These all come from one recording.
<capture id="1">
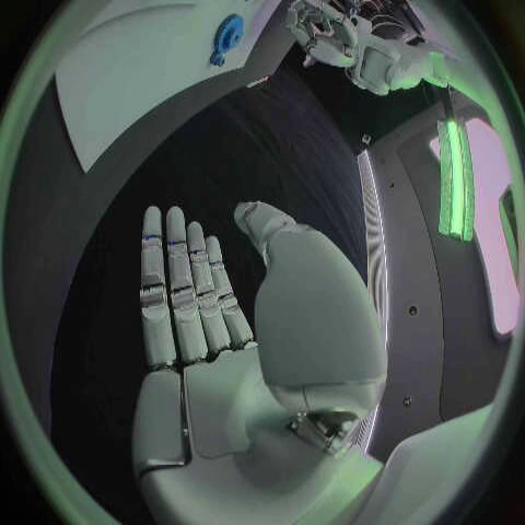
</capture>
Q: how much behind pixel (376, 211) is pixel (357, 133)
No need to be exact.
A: About 1 foot.
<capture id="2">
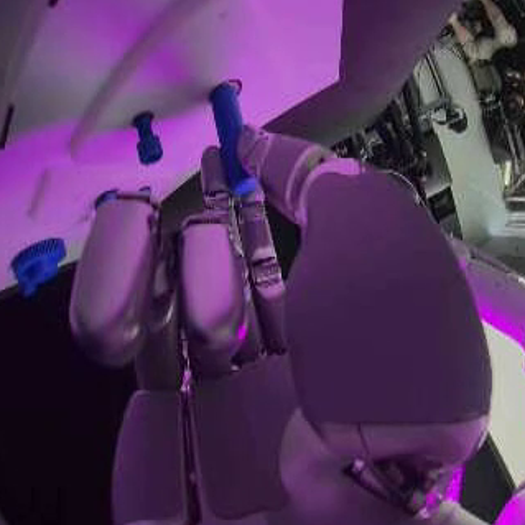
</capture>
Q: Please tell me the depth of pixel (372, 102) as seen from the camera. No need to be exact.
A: About 1 foot.
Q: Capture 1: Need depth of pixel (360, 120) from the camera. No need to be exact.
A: About 5 feet.
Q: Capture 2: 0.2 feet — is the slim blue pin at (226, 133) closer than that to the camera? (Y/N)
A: N.
